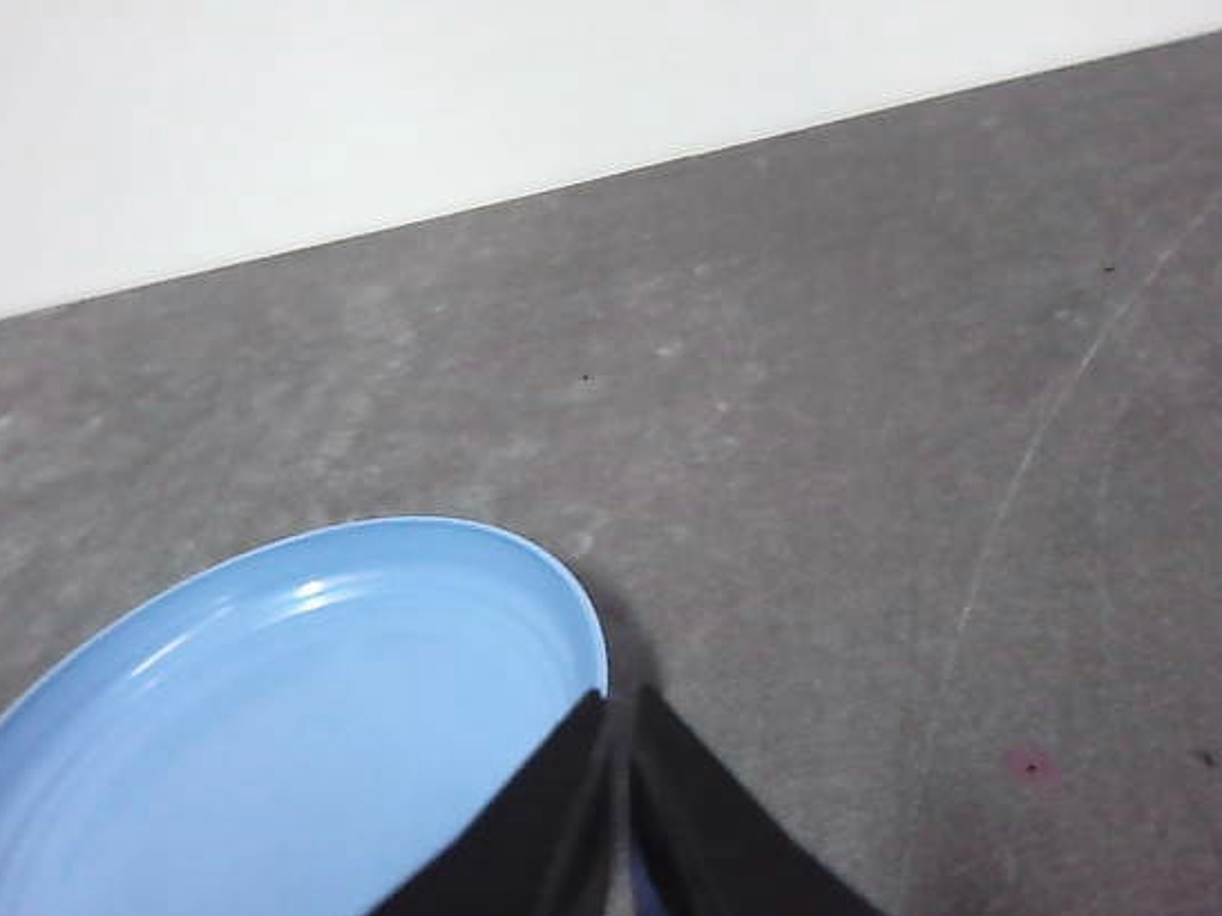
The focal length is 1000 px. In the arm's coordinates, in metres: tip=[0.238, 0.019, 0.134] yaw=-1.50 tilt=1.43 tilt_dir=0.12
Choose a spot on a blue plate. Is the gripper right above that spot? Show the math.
Blue plate: pixel (266, 745)
Where the gripper would land: below the picture
Gap right in the picture: about -0.145 m
Gap up in the picture: about 0.139 m
Picture right, in the arm's axes = (cos(yaw), sin(yaw)) = (cos(-1.50), sin(-1.50)) = (0.071, -0.997)
Picture up, in the arm's axes = (-sin(yaw), cos(yaw)) = (0.997, 0.071)
Move = gap right * picture right + gap up * picture up = -0.145 * (0.071, -0.997) + 0.139 * (0.997, 0.071) = (0.128, 0.154) m
New position = tip + move = (0.238, 0.019) + (0.128, 0.154) = (0.366, 0.173) m
Length of the move = sqrt(0.128^2 + 0.154^2) = 0.200 m
Lined up (within 0.02 m)? 0.200 >= 0.02, so no
